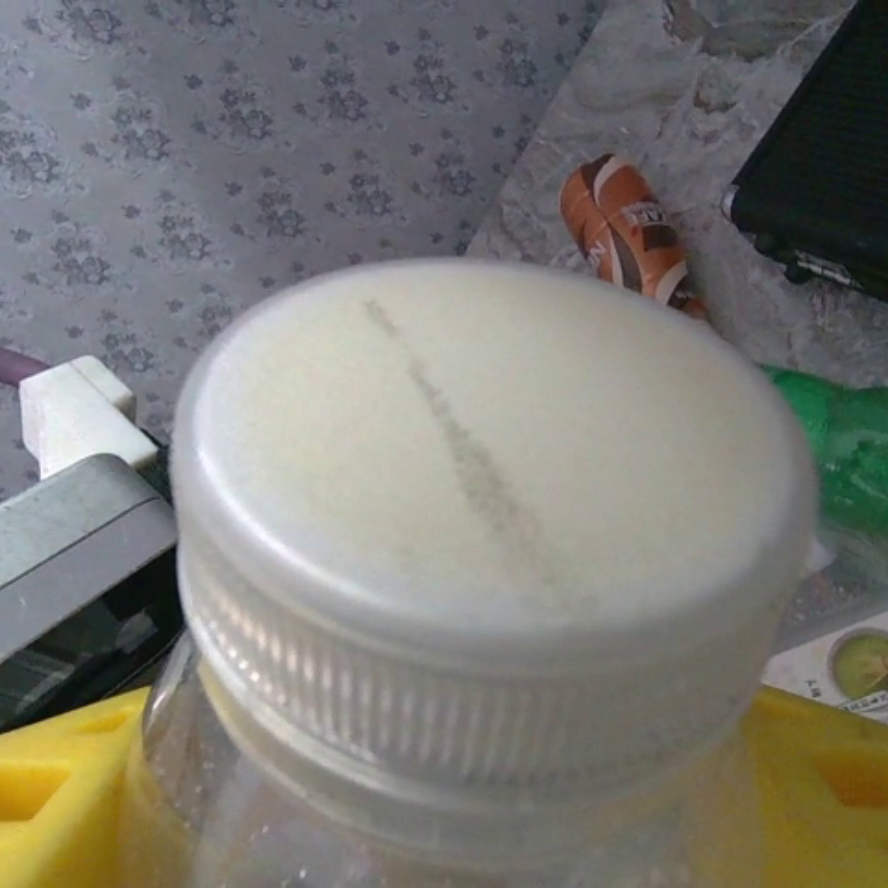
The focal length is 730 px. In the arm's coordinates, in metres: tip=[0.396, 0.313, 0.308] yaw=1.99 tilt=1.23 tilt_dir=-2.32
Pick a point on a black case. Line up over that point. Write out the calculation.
Black case: pixel (879, 185)
Spot straight below the gripper: right of the picture
Gap right in the picture ≈ 0.060 m (as if seen from straight overhead; perspective puts the point's pixel left of the landing spot)
Gap up in the picture ≈ 0.244 m
Picture right, in the arm's axes = (cos(yaw), sin(yaw)) = (cos(1.99), sin(1.99)) = (-0.407, 0.913)
Picture up, in the arm's axes = (-sin(yaw), cos(yaw)) = (-0.913, -0.407)
Move = gap right × picture right + gap up × picture up = 0.060 × (-0.407, 0.913) + 0.244 × (-0.913, -0.407) = (-0.247, -0.045) m
Target = tip + move = (0.396, 0.313) + (-0.247, -0.045) = (0.149, 0.268) m
Distance to move = √((-0.247)² + (-0.045)²) = 0.251 m
Already lined up (within 0.02 m)? 0.251 ≥ 0.02, so no
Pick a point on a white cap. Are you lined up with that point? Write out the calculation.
White cap: pixel (496, 507)
Spot straight below the gripper: right of the picture
Gap right in the picture ≈ 0.040 m (as if seen from straight overhead; perspective puts the point's pixel left of the landing spot)
Gap up in the picture ≈ 0.003 m
Picture right, in the arm's axes = (cos(yaw), sin(yaw)) = (cos(1.99), sin(1.99)) = (-0.407, 0.913)
Picture up, in the arm's axes = (-sin(yaw), cos(yaw)) = (-0.913, -0.407)
Move = gap right × picture right + gap up × picture up = 0.040 × (-0.407, 0.913) + 0.003 × (-0.913, -0.407) = (-0.019, 0.035) m
Target = tip + move = (0.396, 0.313) + (-0.019, 0.035) = (0.377, 0.348) m
Distance to move = √((-0.019)² + 0.035²) = 0.040 m
Lined up (within 0.02 m)? 0.040 ≥ 0.02, so no
